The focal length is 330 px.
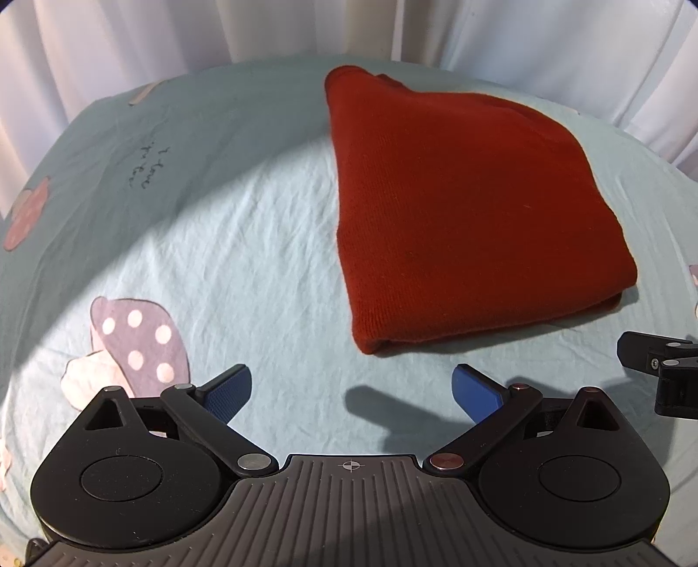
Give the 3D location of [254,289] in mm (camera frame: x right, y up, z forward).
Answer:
(-68, -5, 217)

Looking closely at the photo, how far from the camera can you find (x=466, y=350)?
0.194 metres

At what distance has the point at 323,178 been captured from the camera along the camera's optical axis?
25.9 cm

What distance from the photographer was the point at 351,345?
7.82 inches

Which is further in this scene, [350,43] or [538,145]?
[350,43]

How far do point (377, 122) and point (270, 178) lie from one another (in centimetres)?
10.5

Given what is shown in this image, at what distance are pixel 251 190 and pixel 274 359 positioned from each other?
14.4 centimetres

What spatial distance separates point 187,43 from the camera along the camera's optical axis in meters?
0.323

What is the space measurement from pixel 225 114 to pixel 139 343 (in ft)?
0.840

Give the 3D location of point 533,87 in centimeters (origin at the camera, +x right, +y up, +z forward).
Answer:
(26.9, 29.0, 36.1)

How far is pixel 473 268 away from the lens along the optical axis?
6.70 inches

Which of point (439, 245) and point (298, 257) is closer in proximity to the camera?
point (439, 245)

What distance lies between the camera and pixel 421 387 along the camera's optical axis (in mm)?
186

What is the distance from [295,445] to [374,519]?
144 mm

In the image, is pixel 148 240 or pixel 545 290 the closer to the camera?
pixel 545 290

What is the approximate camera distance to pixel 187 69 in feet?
1.193

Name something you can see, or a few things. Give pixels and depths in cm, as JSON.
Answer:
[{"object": "pale blue sheet", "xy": [209, 244], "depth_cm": 23.3}, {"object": "rust-red knit sweater", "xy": [444, 209], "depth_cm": 18.3}]

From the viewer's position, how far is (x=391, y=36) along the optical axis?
325mm
